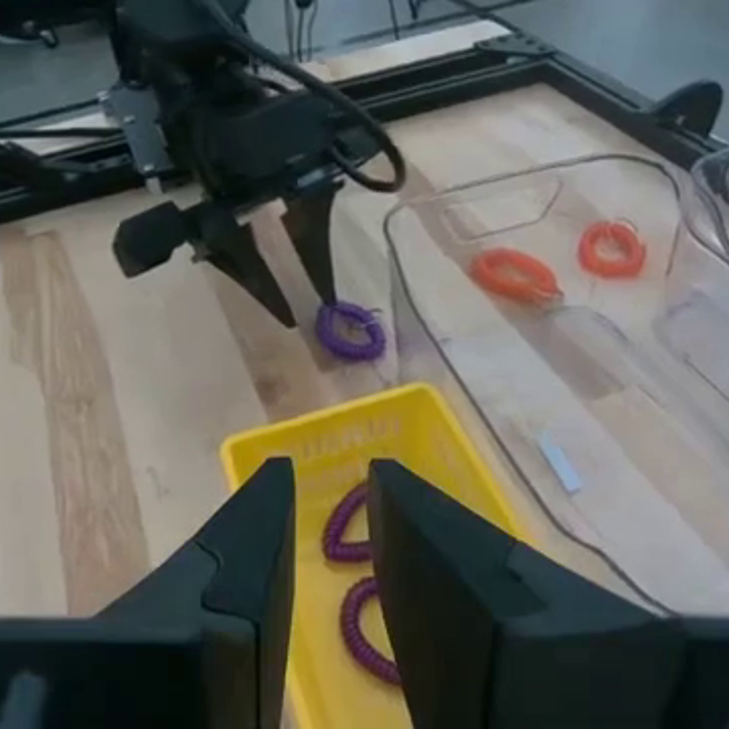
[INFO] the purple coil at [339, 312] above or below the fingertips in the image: above
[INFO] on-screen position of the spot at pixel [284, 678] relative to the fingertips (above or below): below
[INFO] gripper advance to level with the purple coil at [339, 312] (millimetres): 347
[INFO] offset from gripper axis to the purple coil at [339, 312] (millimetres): right: 38 / down: 68
